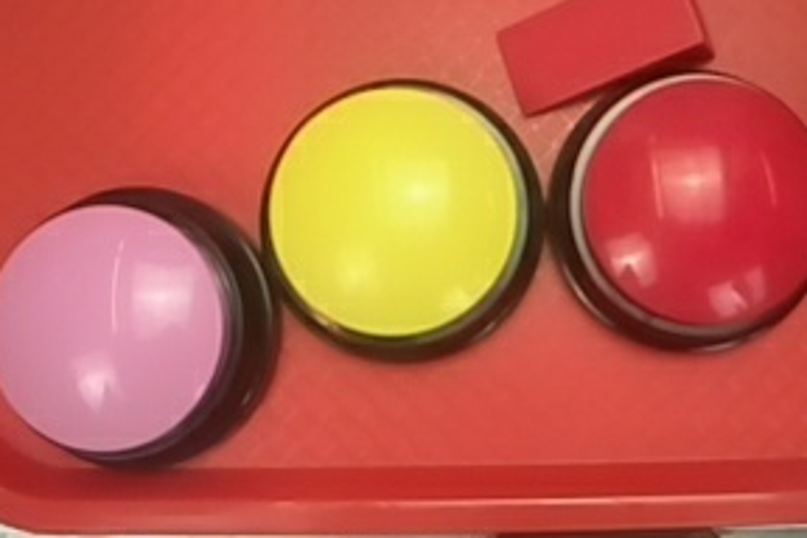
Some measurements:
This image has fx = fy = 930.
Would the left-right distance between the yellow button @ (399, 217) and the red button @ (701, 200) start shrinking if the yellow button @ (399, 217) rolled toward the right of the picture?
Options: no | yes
yes
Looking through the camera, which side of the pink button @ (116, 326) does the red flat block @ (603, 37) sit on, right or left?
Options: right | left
right
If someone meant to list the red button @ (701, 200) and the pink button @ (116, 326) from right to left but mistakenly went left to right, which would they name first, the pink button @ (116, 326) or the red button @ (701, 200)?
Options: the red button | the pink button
the pink button
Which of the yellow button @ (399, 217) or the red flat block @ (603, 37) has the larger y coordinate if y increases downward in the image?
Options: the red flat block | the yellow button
the yellow button
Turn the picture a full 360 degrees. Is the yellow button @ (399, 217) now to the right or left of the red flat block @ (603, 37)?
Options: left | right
left
